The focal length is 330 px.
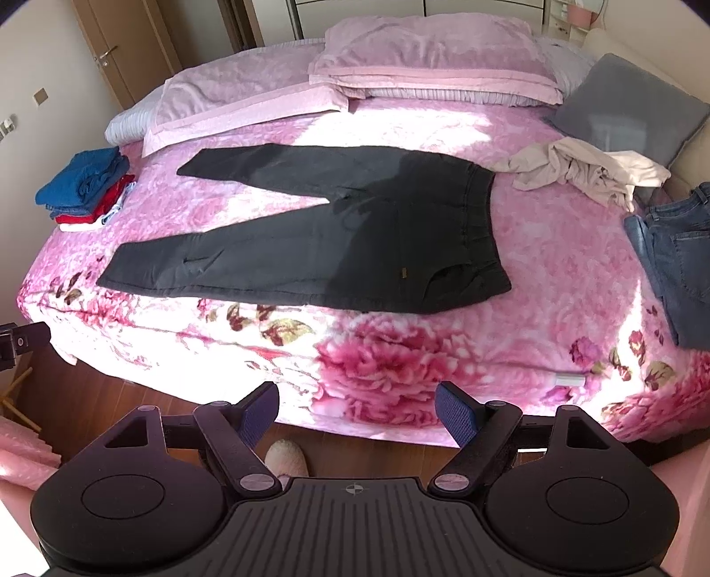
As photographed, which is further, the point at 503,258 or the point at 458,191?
the point at 458,191

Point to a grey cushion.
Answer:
(630,106)

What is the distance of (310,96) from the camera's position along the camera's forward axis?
837 mm

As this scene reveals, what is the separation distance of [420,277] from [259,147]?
0.655 m

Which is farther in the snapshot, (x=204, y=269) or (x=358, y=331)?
(x=204, y=269)

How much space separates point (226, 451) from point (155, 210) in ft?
3.034

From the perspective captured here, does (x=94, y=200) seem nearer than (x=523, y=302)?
No

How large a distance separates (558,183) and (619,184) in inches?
6.12

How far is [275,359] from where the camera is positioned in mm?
490

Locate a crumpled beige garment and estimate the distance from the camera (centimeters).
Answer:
[585,170], 54.7 centimeters

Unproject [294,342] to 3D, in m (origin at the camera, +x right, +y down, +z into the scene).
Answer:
(-0.091, 0.056, 0.487)

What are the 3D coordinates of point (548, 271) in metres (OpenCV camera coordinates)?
(0.334, -0.059, 0.496)

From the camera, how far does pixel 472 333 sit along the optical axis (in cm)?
45.6

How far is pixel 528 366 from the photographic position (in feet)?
1.365

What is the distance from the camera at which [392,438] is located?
25.08 inches

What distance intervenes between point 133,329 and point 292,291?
35.0 centimetres

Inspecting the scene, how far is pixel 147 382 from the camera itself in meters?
0.742

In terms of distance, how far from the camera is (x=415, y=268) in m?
0.521

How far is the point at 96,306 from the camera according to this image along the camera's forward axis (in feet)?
1.934
